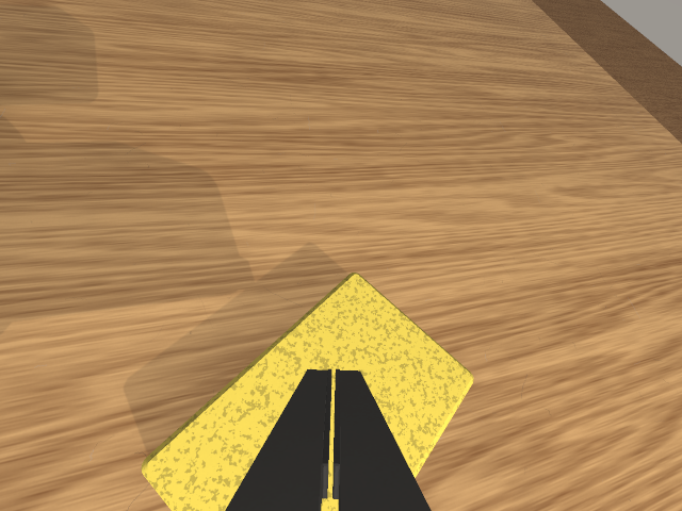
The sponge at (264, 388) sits 5.3 in from the camera.
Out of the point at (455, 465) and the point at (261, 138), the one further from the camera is the point at (261, 138).
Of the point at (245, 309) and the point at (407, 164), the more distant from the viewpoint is the point at (407, 164).
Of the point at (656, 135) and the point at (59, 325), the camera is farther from the point at (656, 135).
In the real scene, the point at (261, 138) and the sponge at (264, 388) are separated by 6.7 in, point to point.
